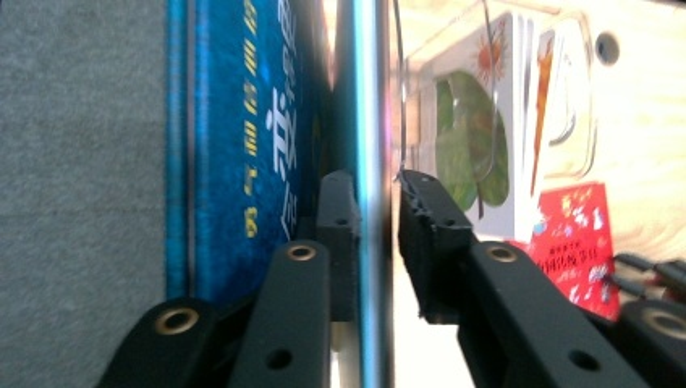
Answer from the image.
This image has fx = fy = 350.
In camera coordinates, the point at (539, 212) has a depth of 0.43 m.
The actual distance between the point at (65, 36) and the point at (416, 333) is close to 1.00 m.
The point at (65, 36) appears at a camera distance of 0.82 m.
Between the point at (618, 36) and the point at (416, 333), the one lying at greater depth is the point at (618, 36).
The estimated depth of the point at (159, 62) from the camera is 0.88 m.
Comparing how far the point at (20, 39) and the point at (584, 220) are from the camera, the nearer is the point at (584, 220).
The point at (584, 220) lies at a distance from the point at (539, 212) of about 0.08 m.
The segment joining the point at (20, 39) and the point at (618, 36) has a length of 1.17 m.
